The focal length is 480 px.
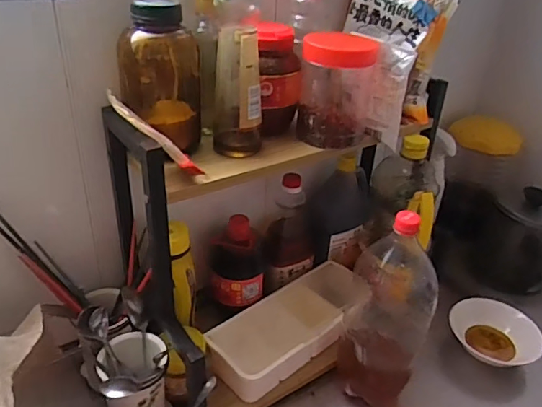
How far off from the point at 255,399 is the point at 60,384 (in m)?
0.294

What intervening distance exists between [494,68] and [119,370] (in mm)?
946

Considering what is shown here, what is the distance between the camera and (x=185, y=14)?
23.49 inches

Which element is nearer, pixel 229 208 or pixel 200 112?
pixel 200 112

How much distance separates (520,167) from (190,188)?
29.08 inches

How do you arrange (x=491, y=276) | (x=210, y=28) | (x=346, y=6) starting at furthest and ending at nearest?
(x=491, y=276)
(x=346, y=6)
(x=210, y=28)

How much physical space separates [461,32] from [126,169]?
2.780 feet

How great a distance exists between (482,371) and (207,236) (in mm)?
548

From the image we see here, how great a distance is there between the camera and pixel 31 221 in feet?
2.119

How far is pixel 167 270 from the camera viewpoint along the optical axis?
22.92 inches

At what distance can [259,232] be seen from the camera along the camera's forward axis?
2.727 feet

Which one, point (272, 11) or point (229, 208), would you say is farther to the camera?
point (229, 208)

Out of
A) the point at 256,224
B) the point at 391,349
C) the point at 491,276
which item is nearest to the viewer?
the point at 391,349

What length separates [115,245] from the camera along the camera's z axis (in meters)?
0.699

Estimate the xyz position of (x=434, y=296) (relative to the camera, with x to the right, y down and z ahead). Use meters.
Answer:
(0.213, 0.122, 0.623)

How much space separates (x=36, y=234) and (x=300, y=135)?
386mm

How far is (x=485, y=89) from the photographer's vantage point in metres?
1.073

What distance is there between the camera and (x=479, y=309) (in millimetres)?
826

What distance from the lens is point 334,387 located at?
0.755 m

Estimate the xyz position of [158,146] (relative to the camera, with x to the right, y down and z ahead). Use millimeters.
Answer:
(-118, -59, 501)

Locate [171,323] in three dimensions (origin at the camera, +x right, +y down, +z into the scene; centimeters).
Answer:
(-12.7, 15.4, 61.2)

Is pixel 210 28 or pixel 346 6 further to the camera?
pixel 346 6

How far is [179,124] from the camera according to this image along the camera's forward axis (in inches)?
22.80
